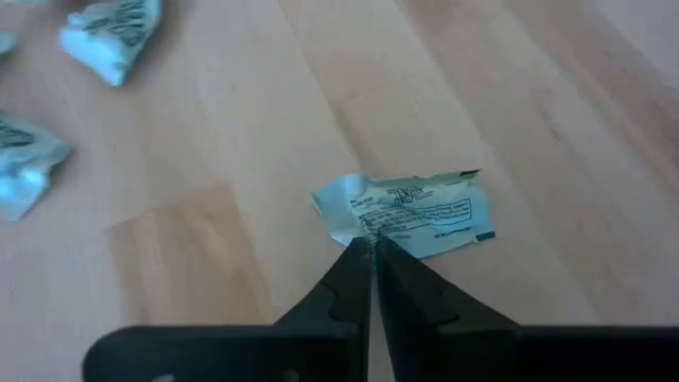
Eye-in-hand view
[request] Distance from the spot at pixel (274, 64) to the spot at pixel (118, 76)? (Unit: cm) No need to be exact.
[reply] About 6 centimetres
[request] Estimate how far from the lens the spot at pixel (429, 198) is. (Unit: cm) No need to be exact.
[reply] About 12 centimetres
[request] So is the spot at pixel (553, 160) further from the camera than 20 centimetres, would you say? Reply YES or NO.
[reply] NO
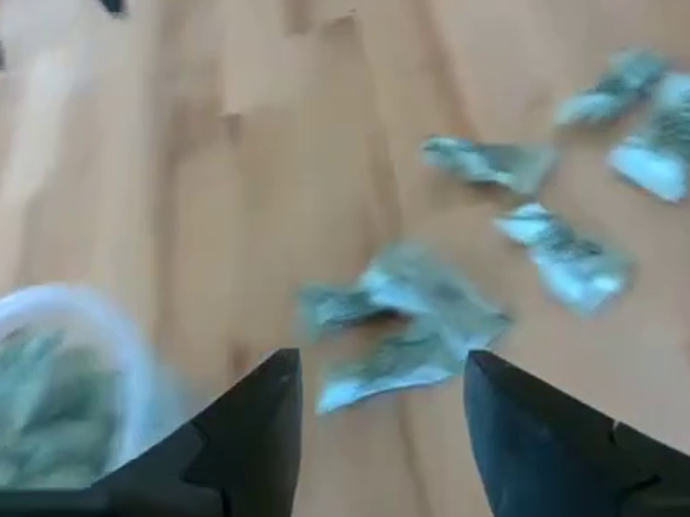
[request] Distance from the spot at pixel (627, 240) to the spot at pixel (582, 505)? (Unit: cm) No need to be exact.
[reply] About 18 centimetres
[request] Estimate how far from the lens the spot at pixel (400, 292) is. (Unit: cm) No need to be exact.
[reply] About 22 centimetres
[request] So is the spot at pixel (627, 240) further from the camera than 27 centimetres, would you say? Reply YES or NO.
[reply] NO
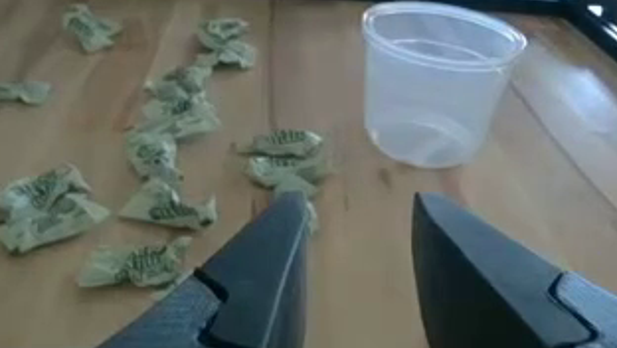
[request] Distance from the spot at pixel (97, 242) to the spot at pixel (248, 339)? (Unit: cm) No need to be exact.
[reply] About 29 centimetres
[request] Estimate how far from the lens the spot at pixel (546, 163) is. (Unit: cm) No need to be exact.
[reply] About 45 centimetres
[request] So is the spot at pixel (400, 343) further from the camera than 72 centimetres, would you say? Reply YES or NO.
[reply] NO
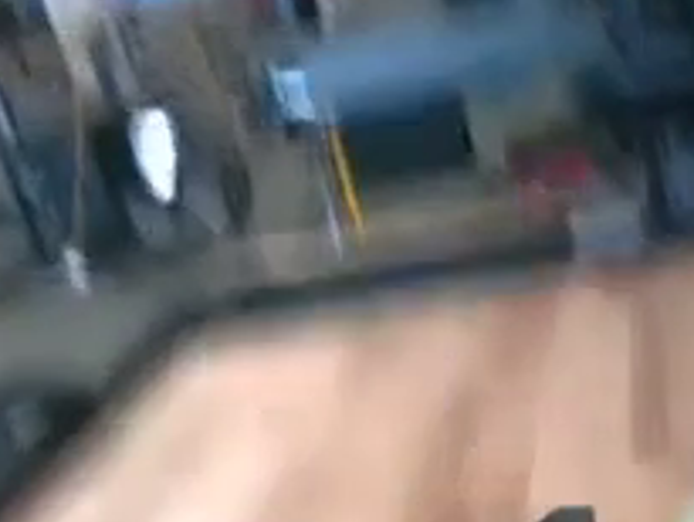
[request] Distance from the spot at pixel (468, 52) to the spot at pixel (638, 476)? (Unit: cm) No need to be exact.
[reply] About 28 centimetres
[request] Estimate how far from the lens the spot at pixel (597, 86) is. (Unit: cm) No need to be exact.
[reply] About 54 centimetres
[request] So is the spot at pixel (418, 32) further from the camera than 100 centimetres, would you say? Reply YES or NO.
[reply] NO
